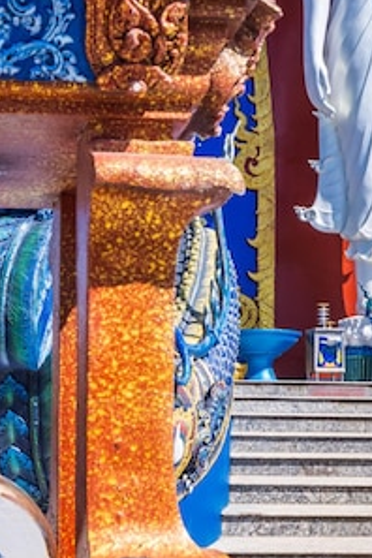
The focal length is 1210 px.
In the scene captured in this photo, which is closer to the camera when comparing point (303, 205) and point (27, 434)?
point (27, 434)

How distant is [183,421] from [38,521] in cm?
168

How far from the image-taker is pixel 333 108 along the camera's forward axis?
845 cm

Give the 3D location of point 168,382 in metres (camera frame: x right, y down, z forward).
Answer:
(-0.02, 0.13, 1.55)

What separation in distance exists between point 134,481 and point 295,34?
7.75m

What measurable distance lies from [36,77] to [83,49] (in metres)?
0.07

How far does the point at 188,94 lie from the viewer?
1554mm

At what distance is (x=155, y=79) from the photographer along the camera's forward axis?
1.52m

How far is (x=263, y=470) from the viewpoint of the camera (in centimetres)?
533

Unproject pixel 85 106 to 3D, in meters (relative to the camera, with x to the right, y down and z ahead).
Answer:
(-0.13, -0.22, 1.54)

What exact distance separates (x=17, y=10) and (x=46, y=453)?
1287 mm

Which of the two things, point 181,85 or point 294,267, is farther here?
point 294,267

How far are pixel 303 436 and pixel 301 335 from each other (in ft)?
8.82

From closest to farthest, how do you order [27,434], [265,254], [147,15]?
[147,15], [27,434], [265,254]

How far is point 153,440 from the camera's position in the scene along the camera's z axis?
1.54 meters

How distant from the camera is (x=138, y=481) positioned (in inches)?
60.2

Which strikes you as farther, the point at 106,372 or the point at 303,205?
the point at 303,205

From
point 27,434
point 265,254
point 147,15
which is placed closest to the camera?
point 147,15

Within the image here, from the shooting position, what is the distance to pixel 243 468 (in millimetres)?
5286

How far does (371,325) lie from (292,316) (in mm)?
837

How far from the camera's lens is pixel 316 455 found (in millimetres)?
5437

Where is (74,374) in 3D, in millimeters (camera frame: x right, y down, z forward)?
(-179, 153, 1943)

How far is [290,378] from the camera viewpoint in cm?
869
